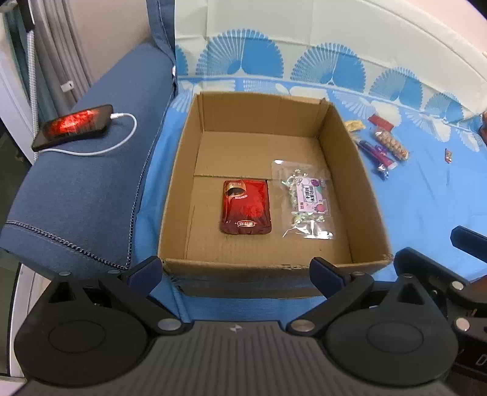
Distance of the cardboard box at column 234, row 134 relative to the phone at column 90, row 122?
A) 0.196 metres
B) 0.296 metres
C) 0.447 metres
B
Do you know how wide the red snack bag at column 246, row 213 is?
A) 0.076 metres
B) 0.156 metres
A
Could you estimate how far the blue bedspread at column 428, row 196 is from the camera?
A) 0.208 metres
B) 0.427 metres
B
